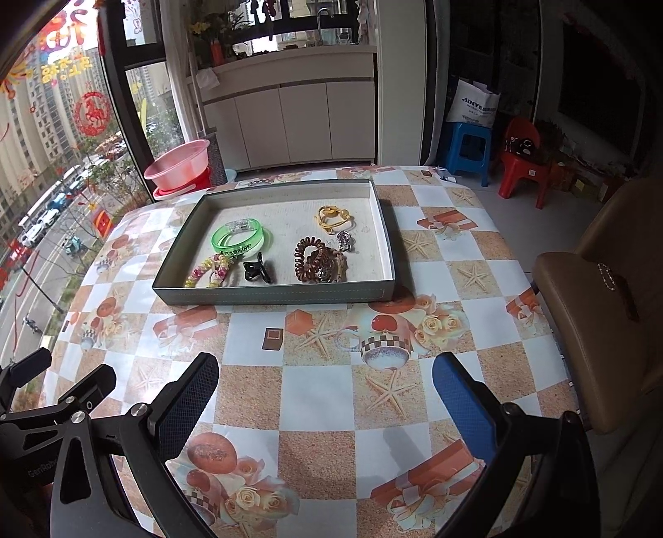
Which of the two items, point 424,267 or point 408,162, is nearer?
point 424,267

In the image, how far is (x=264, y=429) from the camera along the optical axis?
0.198m

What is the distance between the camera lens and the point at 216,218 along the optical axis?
0.403 m

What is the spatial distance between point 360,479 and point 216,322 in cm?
22.4

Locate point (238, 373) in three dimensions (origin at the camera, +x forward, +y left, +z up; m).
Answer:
(0.235, 0.087, -0.091)

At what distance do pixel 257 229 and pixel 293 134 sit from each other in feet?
4.649

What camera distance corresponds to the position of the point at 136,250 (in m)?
0.384

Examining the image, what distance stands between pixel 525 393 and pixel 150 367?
420mm

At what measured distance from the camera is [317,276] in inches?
11.66

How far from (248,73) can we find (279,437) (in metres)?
1.708

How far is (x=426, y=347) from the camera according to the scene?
0.776 feet

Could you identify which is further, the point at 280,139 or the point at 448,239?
the point at 280,139

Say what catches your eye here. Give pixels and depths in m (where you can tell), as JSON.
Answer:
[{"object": "green bangle", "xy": [240, 237]}, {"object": "yellow tie", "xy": [334, 217]}, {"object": "beaded bracelet", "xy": [209, 271]}, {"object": "brown chair", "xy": [609, 323]}, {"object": "red chair", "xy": [524, 166], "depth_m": 1.151}, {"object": "blue stool", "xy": [470, 151], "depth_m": 1.374}]

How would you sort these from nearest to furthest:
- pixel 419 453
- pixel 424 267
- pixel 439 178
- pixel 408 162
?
1. pixel 419 453
2. pixel 424 267
3. pixel 439 178
4. pixel 408 162

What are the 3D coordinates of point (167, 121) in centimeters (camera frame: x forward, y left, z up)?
(121.1, 105.5, 108.8)

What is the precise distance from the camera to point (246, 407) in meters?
0.213

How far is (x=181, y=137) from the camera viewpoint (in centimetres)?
138.6

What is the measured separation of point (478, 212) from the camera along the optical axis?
0.373 meters
